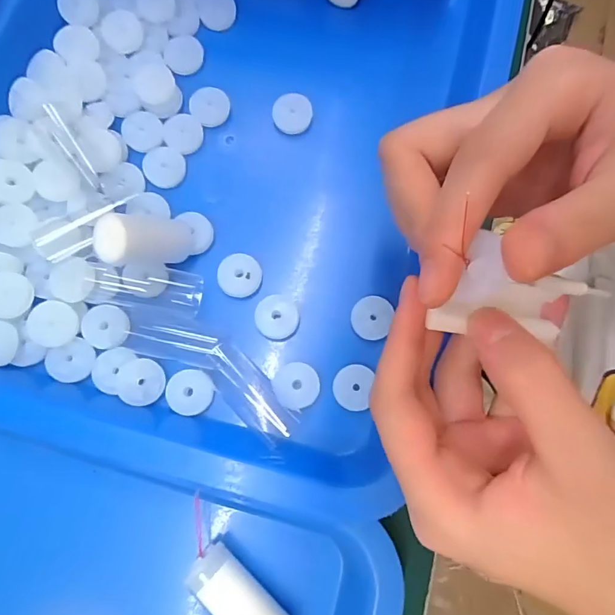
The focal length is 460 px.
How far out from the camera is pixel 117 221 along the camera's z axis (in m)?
0.19

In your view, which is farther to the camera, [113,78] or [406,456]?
[113,78]

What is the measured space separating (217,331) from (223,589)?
0.11m

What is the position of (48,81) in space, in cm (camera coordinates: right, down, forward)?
(-13.4, -11.6, 24.0)

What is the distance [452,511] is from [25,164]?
0.24 metres

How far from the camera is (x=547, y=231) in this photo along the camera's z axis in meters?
0.12

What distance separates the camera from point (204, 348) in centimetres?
21.7

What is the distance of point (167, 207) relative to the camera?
0.773 feet

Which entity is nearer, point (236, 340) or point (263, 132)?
point (236, 340)

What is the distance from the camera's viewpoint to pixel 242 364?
0.711 feet

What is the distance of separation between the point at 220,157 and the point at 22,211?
0.10m

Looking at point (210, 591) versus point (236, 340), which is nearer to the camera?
point (210, 591)

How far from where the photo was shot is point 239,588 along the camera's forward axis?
0.18 metres

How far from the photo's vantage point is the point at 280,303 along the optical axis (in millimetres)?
221

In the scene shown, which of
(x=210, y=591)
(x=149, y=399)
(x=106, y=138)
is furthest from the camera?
(x=106, y=138)

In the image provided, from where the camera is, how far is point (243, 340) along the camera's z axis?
22.2 centimetres

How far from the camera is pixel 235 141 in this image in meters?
0.25

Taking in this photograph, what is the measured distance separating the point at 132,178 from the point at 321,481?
6.86 inches

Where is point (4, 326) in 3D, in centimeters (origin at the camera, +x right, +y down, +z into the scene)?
(-13.9, 0.9, 21.3)

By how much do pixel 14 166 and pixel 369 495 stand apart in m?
0.23

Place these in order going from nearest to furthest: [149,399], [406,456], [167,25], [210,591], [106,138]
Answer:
[406,456]
[210,591]
[149,399]
[106,138]
[167,25]

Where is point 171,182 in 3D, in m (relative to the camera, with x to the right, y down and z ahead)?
(-0.071, -0.065, 0.241)
